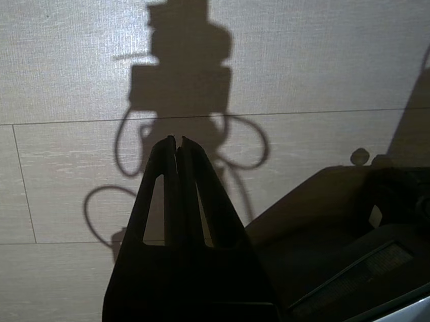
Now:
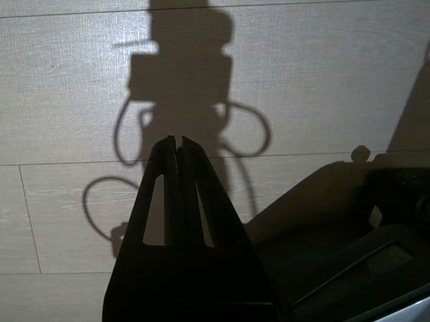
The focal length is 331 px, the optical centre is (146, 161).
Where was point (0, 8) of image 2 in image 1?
out of view
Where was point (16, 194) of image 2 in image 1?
[10, 156]
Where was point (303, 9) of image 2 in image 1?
out of view
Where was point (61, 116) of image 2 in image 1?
[56, 70]
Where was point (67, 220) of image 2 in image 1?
[62, 185]
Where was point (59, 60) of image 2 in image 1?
[54, 9]
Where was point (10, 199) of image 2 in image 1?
[4, 162]
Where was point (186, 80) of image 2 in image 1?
[187, 30]
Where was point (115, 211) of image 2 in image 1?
[113, 174]
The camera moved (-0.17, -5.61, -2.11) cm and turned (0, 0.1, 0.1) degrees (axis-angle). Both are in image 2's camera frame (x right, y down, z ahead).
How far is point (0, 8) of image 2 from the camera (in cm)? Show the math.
Same point in image 1: out of view, so can't triangulate
Estimated depth ≈ 40.2 cm
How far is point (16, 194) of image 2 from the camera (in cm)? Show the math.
Same point in image 1: (10, 156)
Lens distortion: small
Without the rotation = (10, 156) rotated by (0, -0.1, -0.1) degrees = (9, 156)
Parallax in y = 156 − 194 = -38 px
Pixels from centre = 156 − 161 = -5 px
Depth = (focal length × move down − pixels from centre × move ahead) ÷ parallax = (331 × (-5.61) − (-5) × (-2.11)) ÷ (-38) = (-1856.91 − 10.55) ÷ (-38) = -1867.46 ÷ (-38) = 49.1 cm
